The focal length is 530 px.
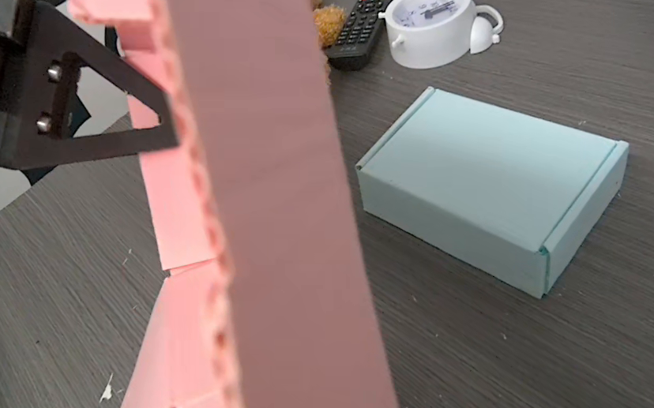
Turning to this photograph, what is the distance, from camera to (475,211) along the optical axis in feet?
1.16

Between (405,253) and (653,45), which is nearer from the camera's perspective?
(405,253)

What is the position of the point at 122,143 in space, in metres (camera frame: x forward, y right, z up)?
(0.239, -0.096, 0.026)

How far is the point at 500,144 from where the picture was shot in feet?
1.27

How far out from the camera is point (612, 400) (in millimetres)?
301

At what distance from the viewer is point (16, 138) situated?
0.21m

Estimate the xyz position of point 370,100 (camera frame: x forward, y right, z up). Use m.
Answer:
(0.535, 0.040, 0.098)

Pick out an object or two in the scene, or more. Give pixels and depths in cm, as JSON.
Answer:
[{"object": "folded light-blue box", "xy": [494, 185], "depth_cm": 36.5}]

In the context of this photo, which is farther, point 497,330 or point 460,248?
point 460,248

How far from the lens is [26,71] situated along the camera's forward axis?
210 millimetres

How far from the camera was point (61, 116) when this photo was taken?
0.23 m

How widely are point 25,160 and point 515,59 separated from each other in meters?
0.44

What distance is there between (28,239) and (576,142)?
0.52 m

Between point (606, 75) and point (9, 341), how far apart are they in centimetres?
56.2

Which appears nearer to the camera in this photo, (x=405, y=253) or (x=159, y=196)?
(x=159, y=196)

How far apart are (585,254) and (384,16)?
323mm

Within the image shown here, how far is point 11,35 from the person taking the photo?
0.20m

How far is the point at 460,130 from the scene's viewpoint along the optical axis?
40.8cm
